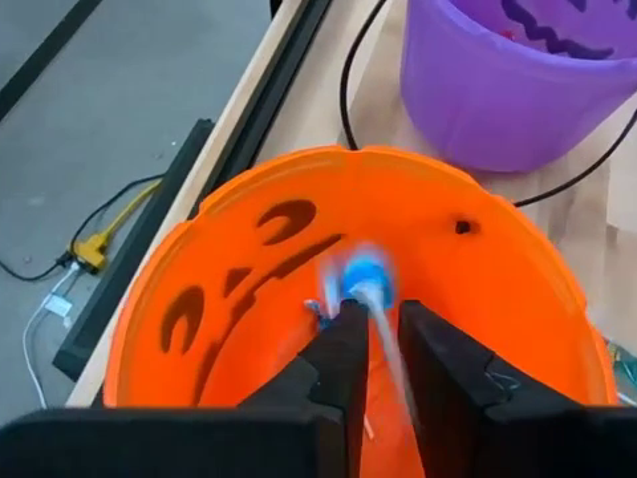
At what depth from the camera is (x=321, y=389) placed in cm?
6.2

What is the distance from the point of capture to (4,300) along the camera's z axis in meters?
1.143

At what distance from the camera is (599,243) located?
12.21 inches

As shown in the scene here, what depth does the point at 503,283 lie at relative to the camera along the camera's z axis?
0.615 ft

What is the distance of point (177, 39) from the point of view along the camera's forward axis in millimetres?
1522

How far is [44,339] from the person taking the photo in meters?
1.103

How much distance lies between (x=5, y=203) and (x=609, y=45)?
4.758 ft

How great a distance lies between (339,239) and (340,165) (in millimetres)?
66

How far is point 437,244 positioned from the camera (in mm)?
212

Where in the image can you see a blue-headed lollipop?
(365,279)

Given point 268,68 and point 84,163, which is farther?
point 84,163

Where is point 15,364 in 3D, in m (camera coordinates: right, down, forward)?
(-0.735, 0.305, 1.078)

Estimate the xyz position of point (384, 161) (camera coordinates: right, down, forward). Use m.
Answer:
(0.028, -0.033, 0.182)

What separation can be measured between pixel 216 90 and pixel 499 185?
127.2cm

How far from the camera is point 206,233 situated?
0.177 meters

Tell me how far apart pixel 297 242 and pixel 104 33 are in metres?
1.646

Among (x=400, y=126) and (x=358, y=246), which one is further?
(x=400, y=126)

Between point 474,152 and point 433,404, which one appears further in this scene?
point 474,152
